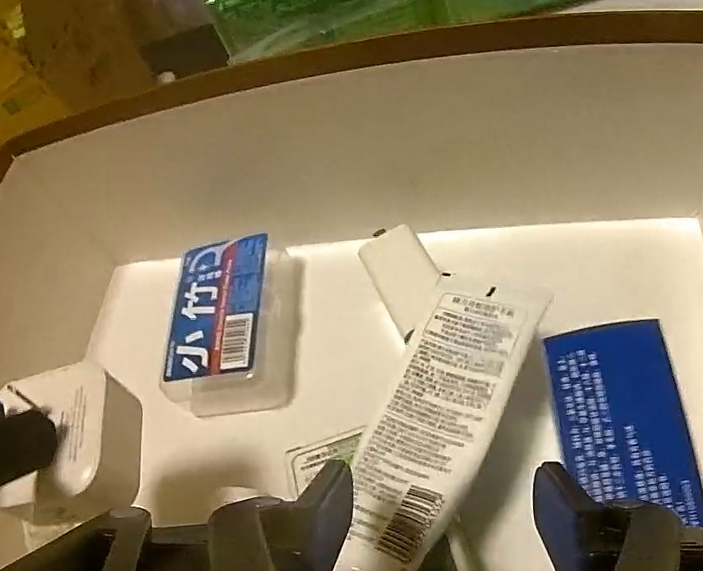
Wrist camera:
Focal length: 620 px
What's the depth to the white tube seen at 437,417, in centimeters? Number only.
21
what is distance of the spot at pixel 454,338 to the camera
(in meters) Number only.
0.23
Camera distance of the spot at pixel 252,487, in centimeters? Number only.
27
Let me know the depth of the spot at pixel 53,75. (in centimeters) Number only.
87
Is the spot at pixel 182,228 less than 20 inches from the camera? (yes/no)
yes
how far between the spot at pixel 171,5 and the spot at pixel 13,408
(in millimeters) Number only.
1589
